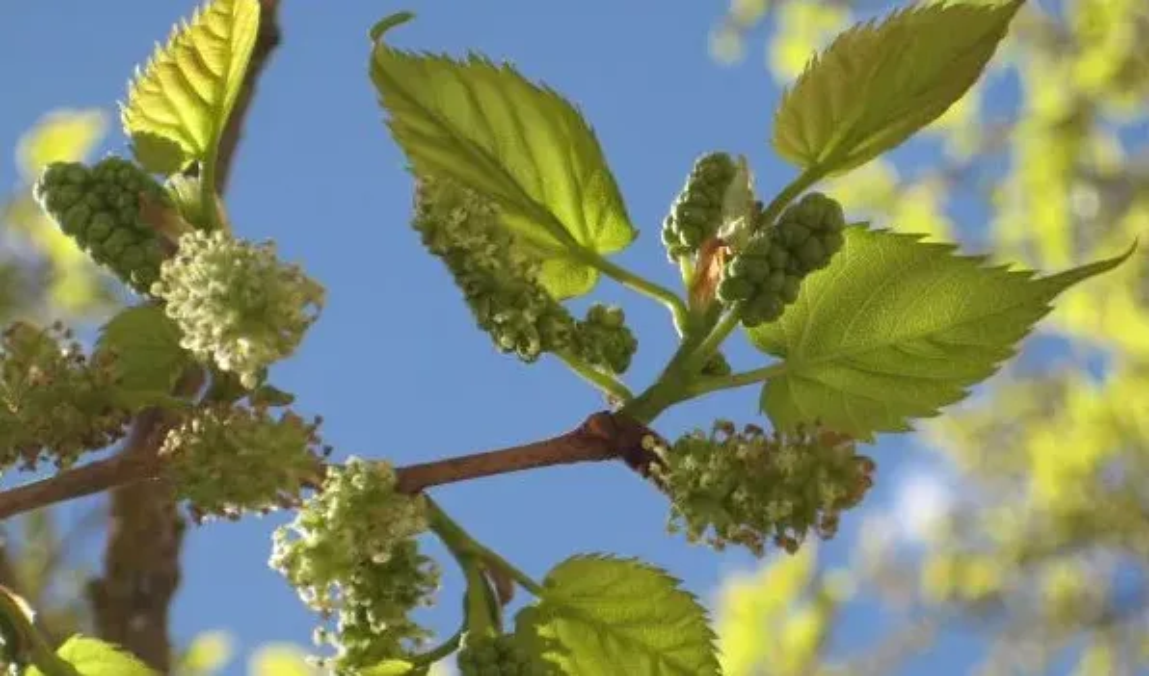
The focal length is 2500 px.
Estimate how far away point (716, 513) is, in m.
0.27
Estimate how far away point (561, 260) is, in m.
0.31
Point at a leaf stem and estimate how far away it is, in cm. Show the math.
Pixel: (473, 546)
Edge pixels: (425, 495), (540, 594)
Span in pixels = √((540 − 425)² + (594 − 495)²) = 152 px
Real span ≈ 1.8 cm
Distance = focal length × real span / span in pixels = 2500 × 1.8 / 152 = 29.6 cm
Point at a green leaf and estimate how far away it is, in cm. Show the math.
Pixel: (899, 330)
Edge pixels: (764, 388), (1134, 245)
Span in pixels = √((1134 − 764)² + (388 − 245)²) = 397 px
Real span ≈ 4.7 cm
Distance = focal length × real span / span in pixels = 2500 × 4.7 / 397 = 29.6 cm
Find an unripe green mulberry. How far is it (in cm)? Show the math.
Pixel: (762, 484)
Edge pixels: (668, 488), (872, 480)
Span in pixels = √((872 − 668)² + (488 − 480)²) = 204 px
Real span ≈ 2.2 cm
Distance = focal length × real span / span in pixels = 2500 × 2.2 / 204 = 27.0 cm
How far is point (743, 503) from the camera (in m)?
0.27
